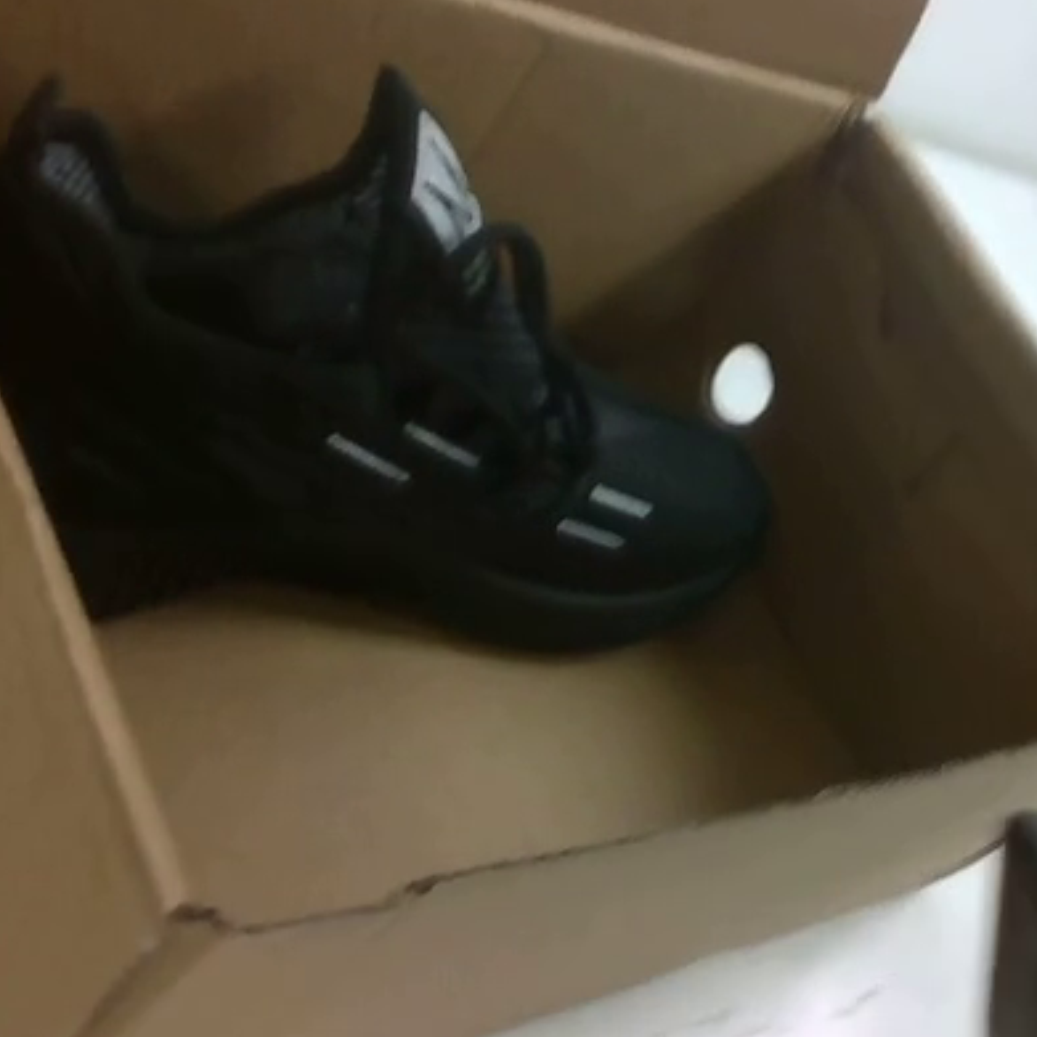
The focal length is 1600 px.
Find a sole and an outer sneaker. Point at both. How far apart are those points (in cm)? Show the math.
Sole: pixel (120, 571), depth ≈ 36.3 cm
Outer sneaker: pixel (311, 388), depth ≈ 34.7 cm
Difference in the image plane ≈ 6.0 cm
Depth difference = 36.3 − 34.7 = 1.6 cm
Distance = √(difference in the image plane² + depth difference²) = √(6.0² + 1.6²) = 6.2 cm
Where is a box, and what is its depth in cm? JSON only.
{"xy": [163, 876], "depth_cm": 20.0}
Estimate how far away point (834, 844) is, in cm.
33.5
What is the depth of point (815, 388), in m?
0.509
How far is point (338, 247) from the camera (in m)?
0.349
